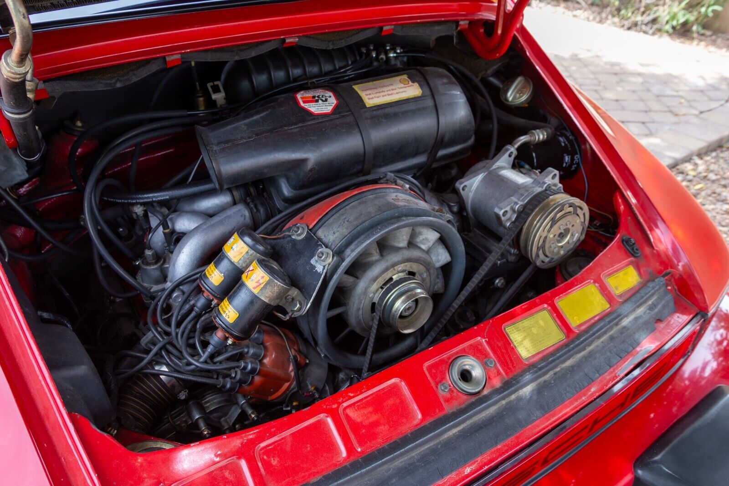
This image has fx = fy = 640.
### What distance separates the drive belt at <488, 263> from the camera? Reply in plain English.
The z-distance from the camera to the drive belt at <488, 263> is 112.8 centimetres.

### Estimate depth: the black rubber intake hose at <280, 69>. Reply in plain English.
The distance between the lens and the black rubber intake hose at <280, 69> is 121.0 centimetres.

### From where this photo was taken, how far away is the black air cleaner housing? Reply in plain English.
The distance between the lens and the black air cleaner housing is 111.5 centimetres.

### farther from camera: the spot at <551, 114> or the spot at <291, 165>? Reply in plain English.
Given the spot at <551, 114> and the spot at <291, 165>, the farther one from the lens is the spot at <551, 114>.

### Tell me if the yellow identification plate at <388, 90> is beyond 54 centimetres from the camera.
Yep

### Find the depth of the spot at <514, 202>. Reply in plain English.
The spot at <514, 202> is at a depth of 116.7 centimetres.

